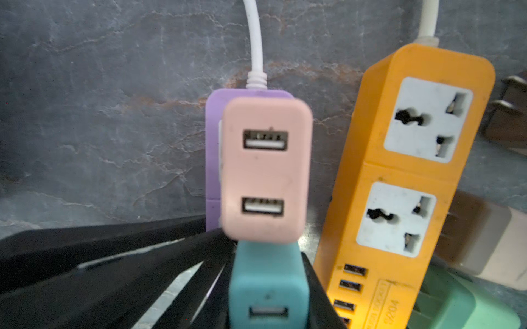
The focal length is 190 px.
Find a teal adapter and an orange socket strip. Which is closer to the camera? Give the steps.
Teal adapter: at (268, 288), depth ≈ 5.7 cm
Orange socket strip: at (372, 259), depth ≈ 10.2 cm
Compare the depths: 5.7 < 10.2
Closer to the camera: teal adapter
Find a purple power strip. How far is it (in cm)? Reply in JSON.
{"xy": [222, 96], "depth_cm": 9.5}
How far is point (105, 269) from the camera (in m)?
0.065
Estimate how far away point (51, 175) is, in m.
0.142
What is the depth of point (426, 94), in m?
0.089
